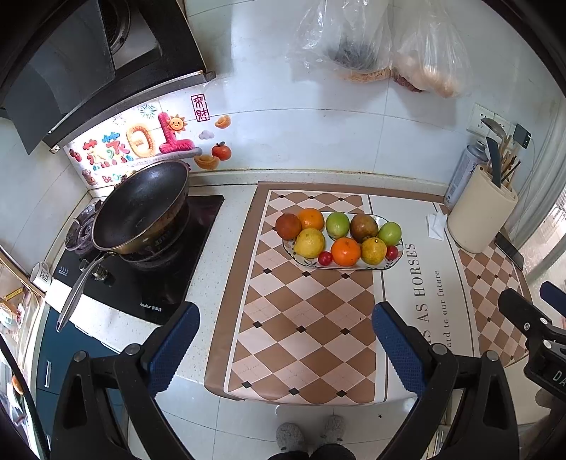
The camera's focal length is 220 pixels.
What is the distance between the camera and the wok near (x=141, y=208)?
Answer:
It's about 20.8 inches away.
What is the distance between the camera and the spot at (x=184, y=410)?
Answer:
It's about 32.3 inches away.
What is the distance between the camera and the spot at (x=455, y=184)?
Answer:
It's about 19.1 inches away.
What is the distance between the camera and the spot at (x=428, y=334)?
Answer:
It's about 13.3 inches away.
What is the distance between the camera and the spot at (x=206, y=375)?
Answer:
It's about 12.9 inches away.
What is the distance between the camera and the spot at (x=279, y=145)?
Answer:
It's about 21.7 inches away.
